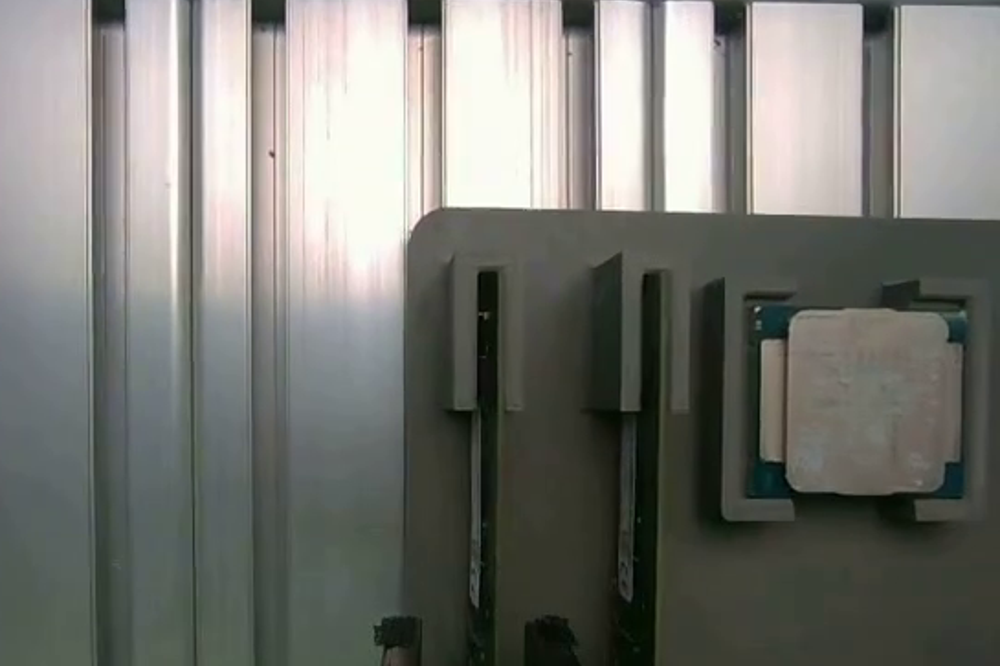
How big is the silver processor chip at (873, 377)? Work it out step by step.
Physical span ≈ 4.3 cm
Opposite edges: (873, 309), (873, 494)
Span in pixels = 494 - 309 = 185 px
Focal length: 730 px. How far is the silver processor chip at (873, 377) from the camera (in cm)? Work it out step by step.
Depth = focal length × physical span / span in pixels = 730 × 4.3 / 185 = 17.0 cm
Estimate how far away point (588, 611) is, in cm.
17.8
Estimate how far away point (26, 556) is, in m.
0.181
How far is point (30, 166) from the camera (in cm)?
18.1
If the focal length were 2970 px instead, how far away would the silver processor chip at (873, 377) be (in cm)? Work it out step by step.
Depth = focal length × physical span / span in pixels = 2970 × 4.3 / 185 = 69.0 cm
